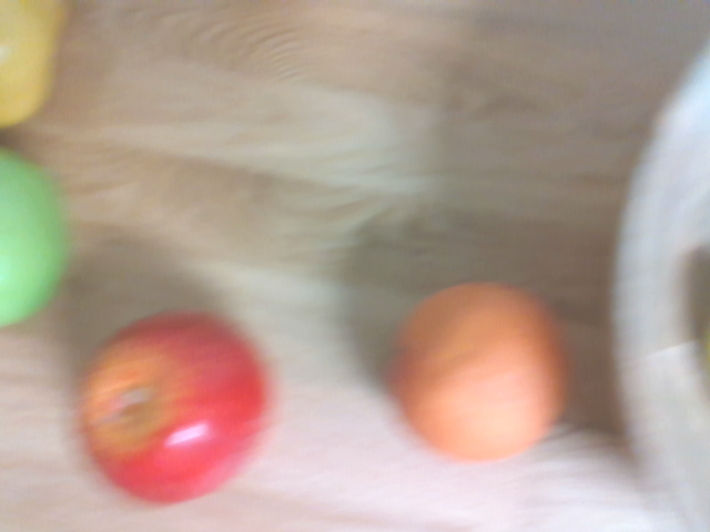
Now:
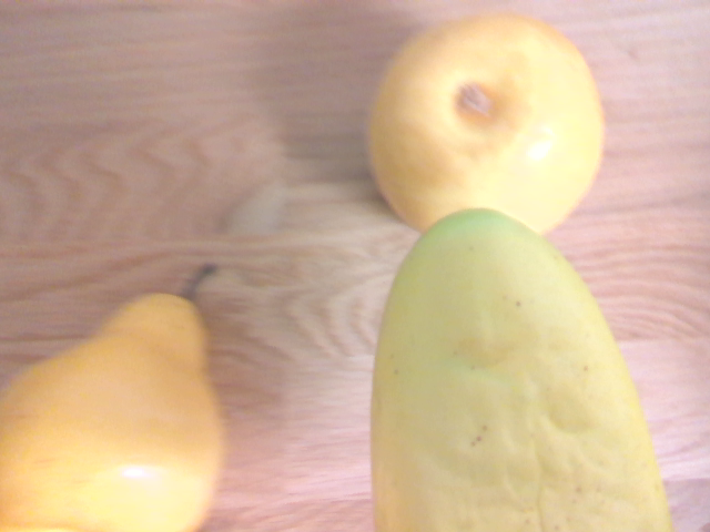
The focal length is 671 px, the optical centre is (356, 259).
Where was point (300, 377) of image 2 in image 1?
[112, 60]
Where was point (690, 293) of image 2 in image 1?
[402, 64]
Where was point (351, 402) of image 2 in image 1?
[145, 84]
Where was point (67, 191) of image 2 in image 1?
out of view
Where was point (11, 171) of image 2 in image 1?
out of view
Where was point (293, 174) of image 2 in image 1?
out of view
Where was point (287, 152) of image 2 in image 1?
out of view
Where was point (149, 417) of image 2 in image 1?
out of view
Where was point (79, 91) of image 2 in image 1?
out of view
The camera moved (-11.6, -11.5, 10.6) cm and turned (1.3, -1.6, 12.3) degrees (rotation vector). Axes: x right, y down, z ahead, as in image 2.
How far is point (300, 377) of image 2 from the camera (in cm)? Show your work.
Same point in image 1: (112, 60)
Lens distortion: small
With the camera's turn undone = (112, 60) rotated by (-1.3, 1.6, -12.3) degrees = (100, 132)
Shift in y = 132 - 377 = -245 px
Pixels from centre = 132 - 259 = -127 px
Depth = (focal length · move down - pixels from centre · move ahead) / shift = (671 · (-11.5) - (-127) · 10.6) / (-245) = (-7716.5 - (-1346.2)) / (-245) = -6370.3 / (-245) = 26.0 cm
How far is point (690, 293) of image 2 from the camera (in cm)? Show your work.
Same point in image 1: (402, 64)
Lens distortion: small
With the camera's turn undone = (402, 64) rotated by (-1.3, 1.6, -12.3) degrees = (380, 73)
Shift in x = 380 - 690 = -310 px
Pixels from centre = 380 - 356 = 24 px
Depth = (focal length · move right - pixels from centre · move ahead) / shift = (671 · (-11.6) - 24 · 10.6) / (-310) = (-7783.6 - 254.4) / (-310) = -8038 / (-310) = 25.9 cm
